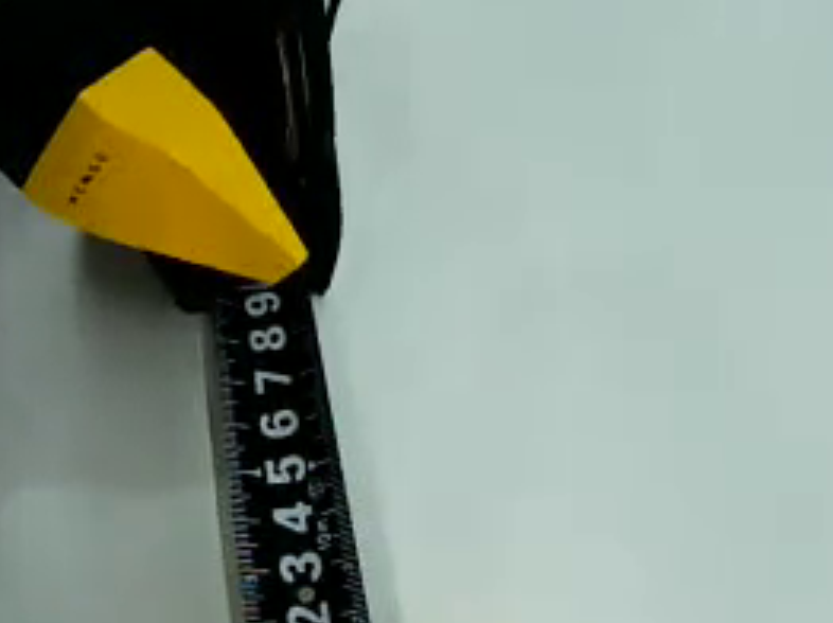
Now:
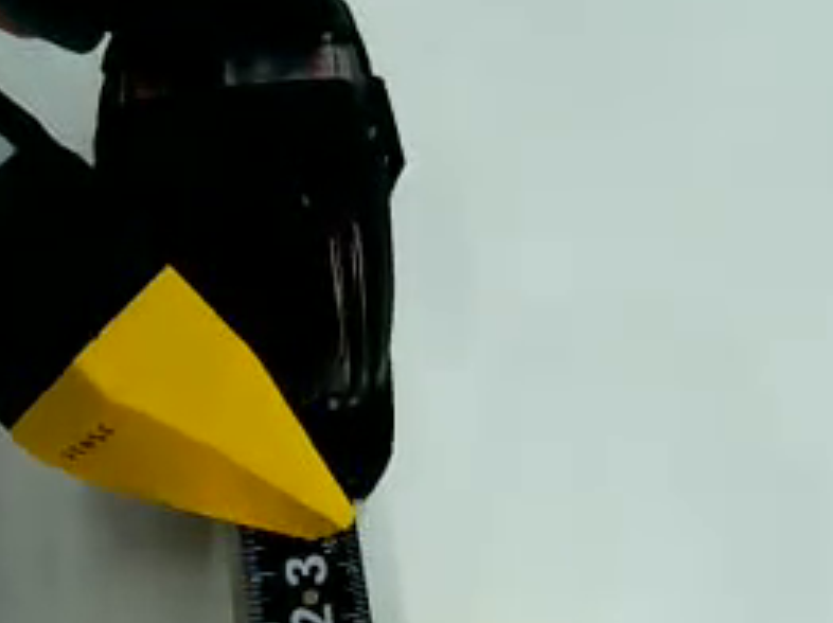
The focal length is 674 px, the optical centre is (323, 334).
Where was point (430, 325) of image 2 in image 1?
[392, 160]
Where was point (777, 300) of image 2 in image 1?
[712, 145]
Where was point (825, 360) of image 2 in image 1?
[762, 197]
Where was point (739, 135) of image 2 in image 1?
[675, 17]
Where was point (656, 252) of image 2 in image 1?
[595, 103]
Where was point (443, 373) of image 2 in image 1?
[405, 197]
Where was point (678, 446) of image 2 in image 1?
[624, 257]
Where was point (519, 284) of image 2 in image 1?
[471, 127]
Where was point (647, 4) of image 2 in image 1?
out of view
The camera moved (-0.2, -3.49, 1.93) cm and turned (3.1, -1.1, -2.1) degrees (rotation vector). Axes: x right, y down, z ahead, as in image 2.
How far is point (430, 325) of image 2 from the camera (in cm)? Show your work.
Match in image 1: (392, 160)
Lens distortion: small
With the camera's turn undone = (392, 160) rotated by (-3.1, 1.1, 2.1) degrees = (410, 201)
Parallax in y = 201 − 325 = -124 px
Pixels from centre = 201 − 334 = -133 px
Depth = (focal length × move down − pixels from centre × move ahead) / parallax = (674 × (-3.49) − (-133) × 1.93) / (-124) = (-2352.26 − (-256.69)) / (-124) = -2095.57 / (-124) = 16.9 cm
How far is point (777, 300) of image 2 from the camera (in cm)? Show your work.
Match in image 1: (712, 145)
Lens distortion: too large to triangulate
Depth ≈ 15.9 cm
